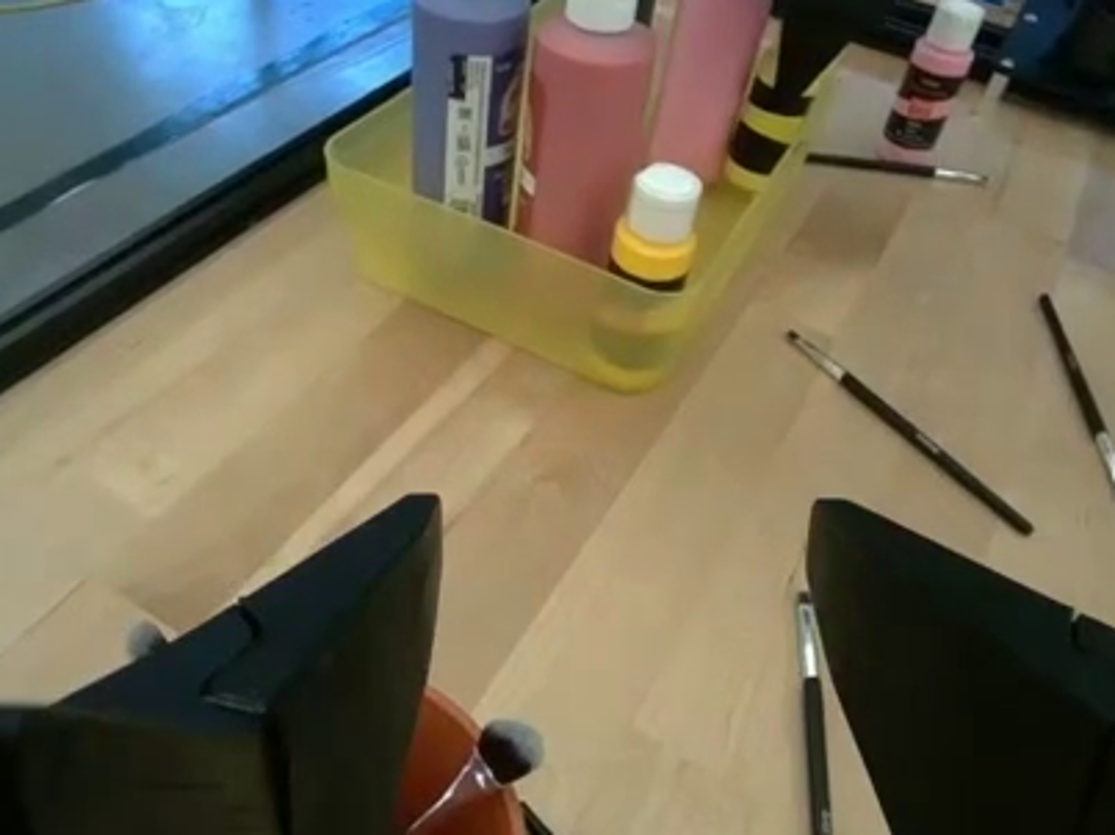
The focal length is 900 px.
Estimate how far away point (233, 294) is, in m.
0.428
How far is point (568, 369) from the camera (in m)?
0.412
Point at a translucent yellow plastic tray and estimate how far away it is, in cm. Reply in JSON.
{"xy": [540, 299], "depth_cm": 38.8}
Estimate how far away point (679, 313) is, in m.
0.370
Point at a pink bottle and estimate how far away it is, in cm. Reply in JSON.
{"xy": [590, 48], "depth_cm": 34.3}
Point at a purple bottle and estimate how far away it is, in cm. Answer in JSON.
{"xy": [471, 9], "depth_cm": 35.9}
